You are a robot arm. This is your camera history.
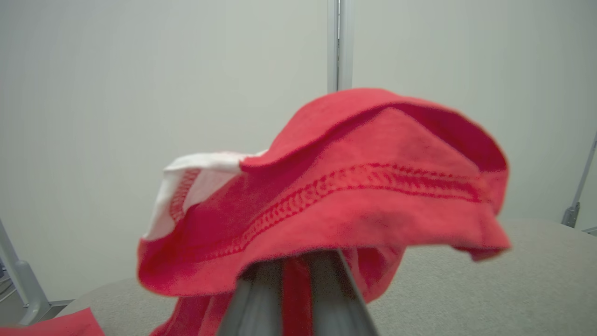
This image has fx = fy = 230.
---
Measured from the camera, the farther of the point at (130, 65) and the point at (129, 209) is the point at (129, 209).
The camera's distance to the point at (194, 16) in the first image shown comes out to 55 centimeters.
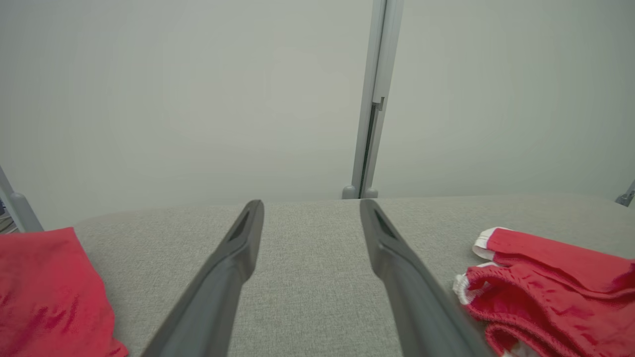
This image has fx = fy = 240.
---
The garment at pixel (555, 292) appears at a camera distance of 19 centimeters.
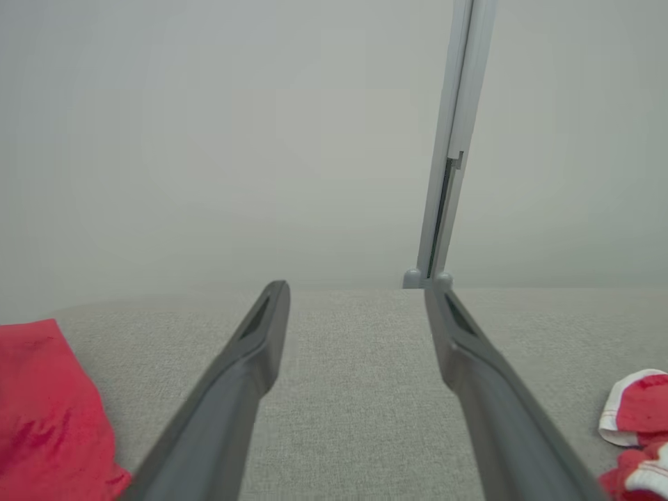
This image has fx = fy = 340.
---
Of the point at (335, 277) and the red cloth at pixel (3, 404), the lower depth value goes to the red cloth at pixel (3, 404).
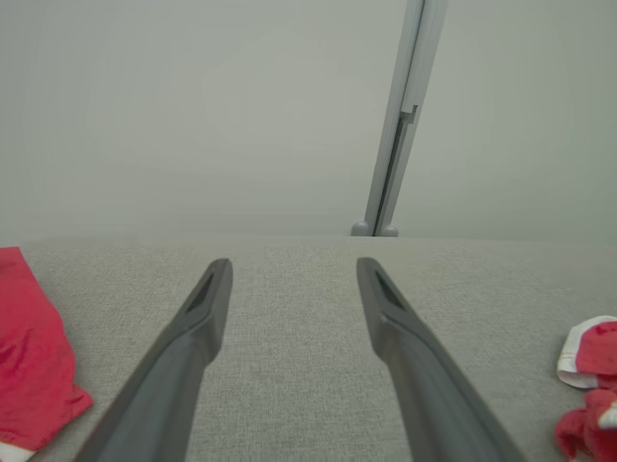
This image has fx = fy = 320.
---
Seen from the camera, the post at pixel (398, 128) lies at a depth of 67 centimeters.
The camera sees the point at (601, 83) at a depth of 63 centimeters.
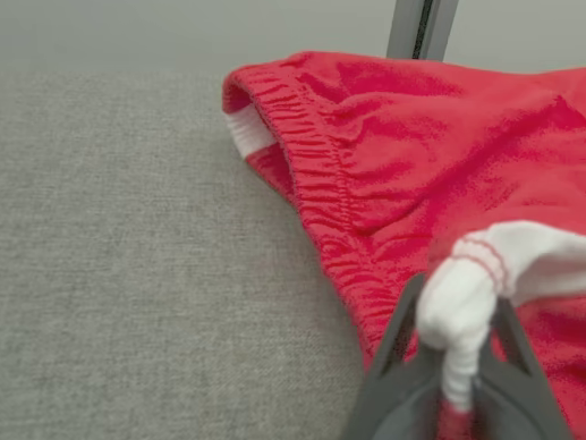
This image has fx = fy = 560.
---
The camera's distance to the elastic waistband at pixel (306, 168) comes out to 18 centimeters.
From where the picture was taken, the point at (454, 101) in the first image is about 71 centimeters away.
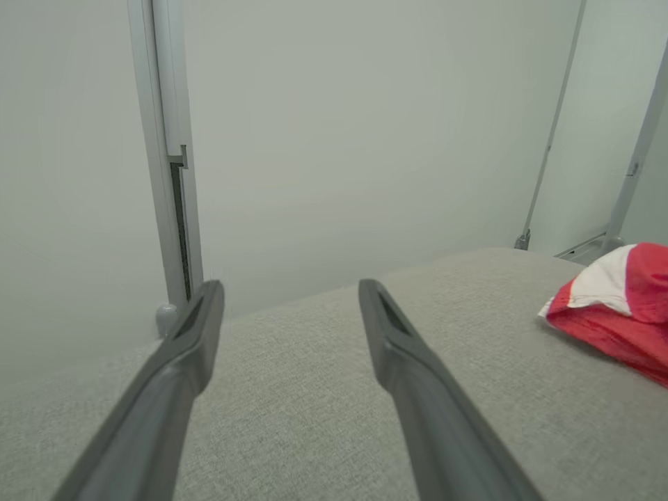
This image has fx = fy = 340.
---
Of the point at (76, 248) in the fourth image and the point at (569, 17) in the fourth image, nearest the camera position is the point at (76, 248) in the fourth image.
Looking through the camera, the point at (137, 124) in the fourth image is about 61 centimeters away.
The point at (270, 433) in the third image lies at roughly 24 centimeters from the camera.
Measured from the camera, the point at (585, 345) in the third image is 32 centimeters away.
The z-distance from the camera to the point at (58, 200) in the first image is 62 centimeters.
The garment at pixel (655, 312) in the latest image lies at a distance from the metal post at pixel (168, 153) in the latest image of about 57 centimeters.
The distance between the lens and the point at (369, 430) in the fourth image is 19 centimeters.
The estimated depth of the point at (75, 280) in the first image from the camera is 70 centimeters.
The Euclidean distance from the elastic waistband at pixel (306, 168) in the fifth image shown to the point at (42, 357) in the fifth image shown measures 8 centimeters.
